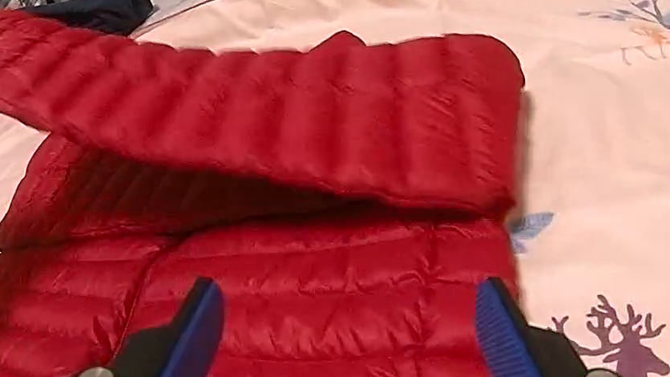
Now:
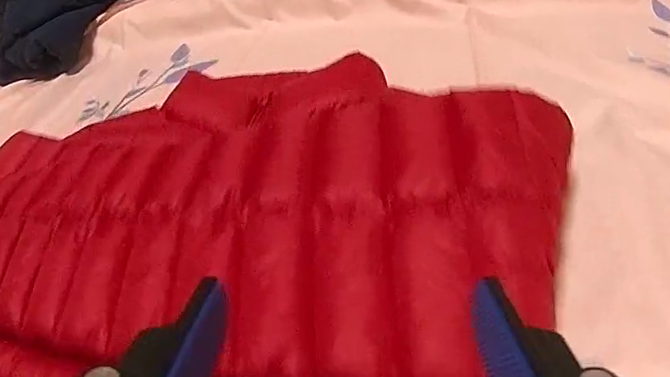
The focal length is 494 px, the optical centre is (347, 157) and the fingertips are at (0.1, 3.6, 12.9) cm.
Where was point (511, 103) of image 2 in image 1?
[462, 44]
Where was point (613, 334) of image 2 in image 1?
[556, 192]
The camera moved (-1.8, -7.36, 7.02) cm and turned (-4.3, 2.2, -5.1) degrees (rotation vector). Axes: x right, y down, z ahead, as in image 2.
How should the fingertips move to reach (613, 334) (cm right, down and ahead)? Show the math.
Match in image 1: (556, 192)
Lens distortion: too large to triangulate
Depth ~ 19.7 cm
Right of the camera ~ 12.5 cm
Down from the camera ~ 8.3 cm
Offset = (right, down, depth) - fingertips = (12.5, 8.3, 19.7) - (0.1, 3.6, 12.9) = (12.4, 4.7, 6.8) cm
Would closing now pinch that exact spot? no
